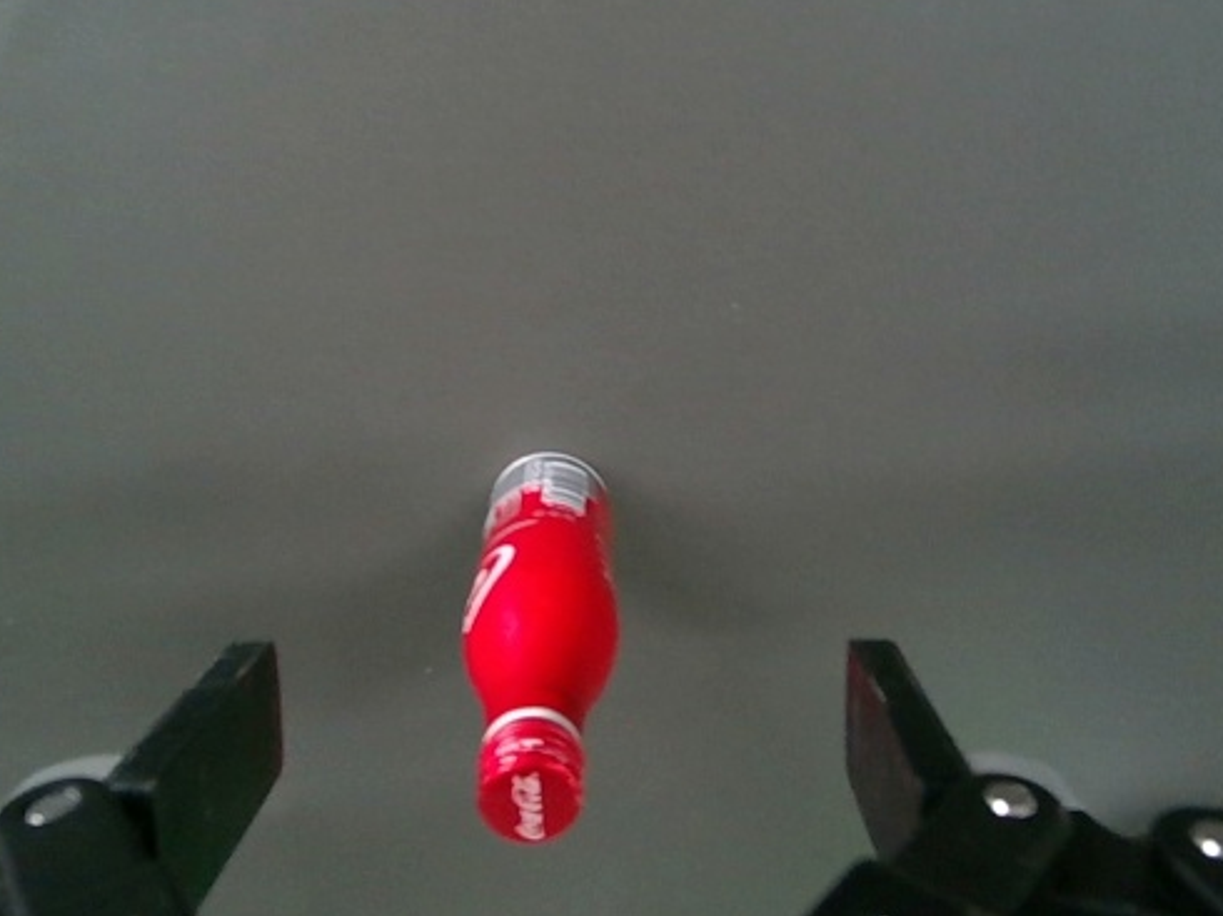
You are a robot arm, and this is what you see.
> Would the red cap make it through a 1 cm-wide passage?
no
